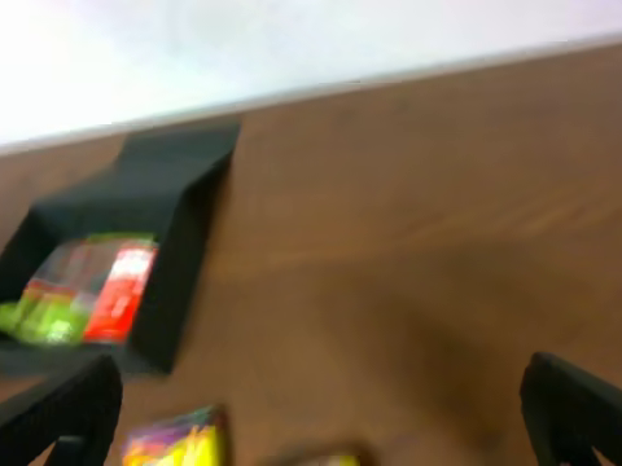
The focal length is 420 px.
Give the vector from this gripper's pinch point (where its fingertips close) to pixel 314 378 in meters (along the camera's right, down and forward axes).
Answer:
(0.002, 0.098, 0.287)

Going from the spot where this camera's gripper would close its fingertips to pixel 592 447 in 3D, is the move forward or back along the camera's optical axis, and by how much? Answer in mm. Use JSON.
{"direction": "back", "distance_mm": 24}

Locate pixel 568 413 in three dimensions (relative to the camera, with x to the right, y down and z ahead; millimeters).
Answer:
(47, 33, 76)

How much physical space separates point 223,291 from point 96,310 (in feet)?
0.411

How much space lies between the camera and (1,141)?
75.0 cm

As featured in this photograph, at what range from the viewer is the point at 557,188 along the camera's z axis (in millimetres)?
468

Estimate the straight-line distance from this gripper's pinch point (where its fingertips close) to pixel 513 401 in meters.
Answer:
0.310

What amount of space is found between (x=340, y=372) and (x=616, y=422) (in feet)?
1.084

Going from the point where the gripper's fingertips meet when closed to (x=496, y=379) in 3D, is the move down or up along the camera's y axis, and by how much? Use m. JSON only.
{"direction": "down", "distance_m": 0.089}

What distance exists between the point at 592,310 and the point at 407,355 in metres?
0.171

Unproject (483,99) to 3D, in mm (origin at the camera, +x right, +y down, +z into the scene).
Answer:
(248, -192, 597)

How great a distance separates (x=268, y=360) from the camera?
40.1 centimetres

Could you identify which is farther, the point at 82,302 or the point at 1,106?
the point at 1,106

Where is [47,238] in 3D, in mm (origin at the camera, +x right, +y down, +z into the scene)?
(-322, 7, 513)

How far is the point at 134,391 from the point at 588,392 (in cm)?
41.9

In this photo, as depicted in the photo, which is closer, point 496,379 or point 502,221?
point 496,379

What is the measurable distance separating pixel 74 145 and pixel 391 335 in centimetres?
63.3

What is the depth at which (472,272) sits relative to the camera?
42.1 centimetres

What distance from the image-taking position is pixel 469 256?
0.433m

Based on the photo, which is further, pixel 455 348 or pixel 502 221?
pixel 502 221

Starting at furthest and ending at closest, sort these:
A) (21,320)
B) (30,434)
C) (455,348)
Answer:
1. (21,320)
2. (455,348)
3. (30,434)

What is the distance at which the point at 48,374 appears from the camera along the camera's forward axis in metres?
0.428

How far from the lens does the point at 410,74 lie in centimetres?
67.1

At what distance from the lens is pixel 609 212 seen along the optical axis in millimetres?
435

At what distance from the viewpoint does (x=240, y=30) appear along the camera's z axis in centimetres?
62.3

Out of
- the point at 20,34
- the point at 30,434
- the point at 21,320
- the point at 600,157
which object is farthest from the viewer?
the point at 20,34

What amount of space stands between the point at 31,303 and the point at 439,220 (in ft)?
1.447
